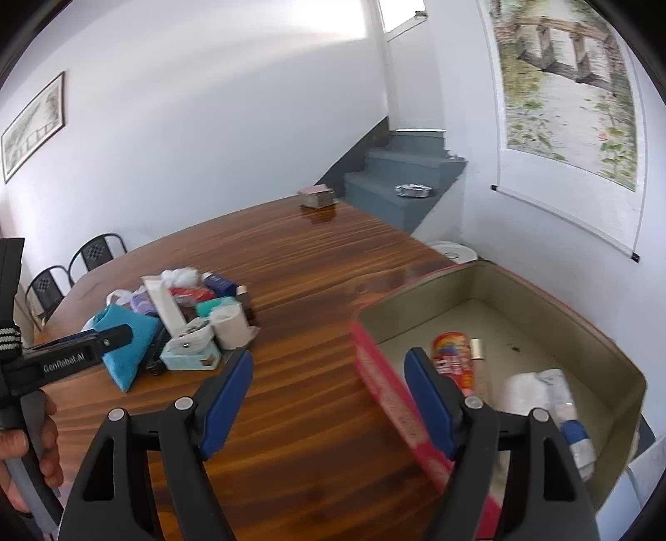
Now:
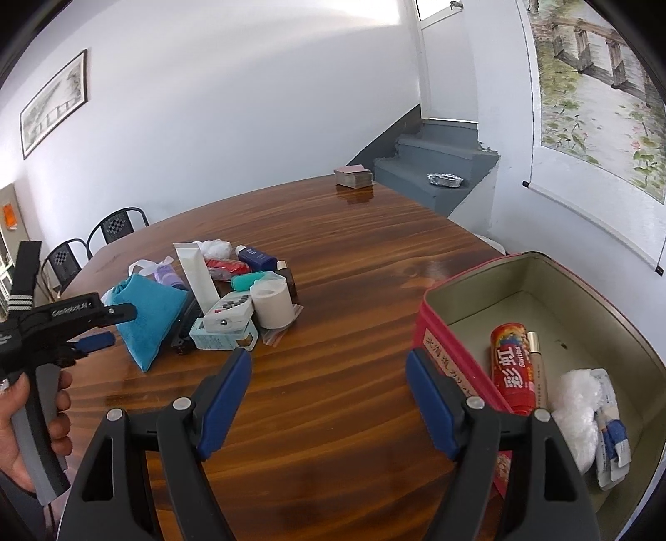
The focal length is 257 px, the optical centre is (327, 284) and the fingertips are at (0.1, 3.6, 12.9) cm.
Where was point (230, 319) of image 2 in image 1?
[191, 343]
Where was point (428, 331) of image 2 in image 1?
[360, 348]
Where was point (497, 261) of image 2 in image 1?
[437, 273]
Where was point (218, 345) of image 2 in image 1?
[185, 365]
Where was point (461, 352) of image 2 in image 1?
[384, 365]
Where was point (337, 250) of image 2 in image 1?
[295, 272]
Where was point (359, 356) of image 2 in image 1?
[309, 370]
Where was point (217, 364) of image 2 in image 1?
[188, 382]
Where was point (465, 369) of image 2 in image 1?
[391, 382]
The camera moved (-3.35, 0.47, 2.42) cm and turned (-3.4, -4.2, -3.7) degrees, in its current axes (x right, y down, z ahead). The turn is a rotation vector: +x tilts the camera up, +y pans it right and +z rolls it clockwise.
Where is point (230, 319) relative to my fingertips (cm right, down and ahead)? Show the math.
In image 1: (191, 343)
Lens distortion: too large to triangulate
Depth ≈ 19.8 cm
Right of the camera ≈ -8.0 cm
Down from the camera ≈ 2.9 cm
Offset = (right, down, depth) - fingertips = (-8.0, 2.9, 19.8) - (0.1, 3.6, 12.9) = (-8.1, -0.7, 6.9) cm
Between the fingers? no
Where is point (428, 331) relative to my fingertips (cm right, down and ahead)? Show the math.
In image 1: (360, 348)
Lens distortion: too large to triangulate
Depth ≈ 17.1 cm
Right of the camera ≈ 7.2 cm
Down from the camera ≈ 3.4 cm
Offset = (right, down, depth) - fingertips = (7.2, 3.4, 17.1) - (0.1, 3.6, 12.9) = (7.1, -0.2, 4.2) cm
Between the fingers? no
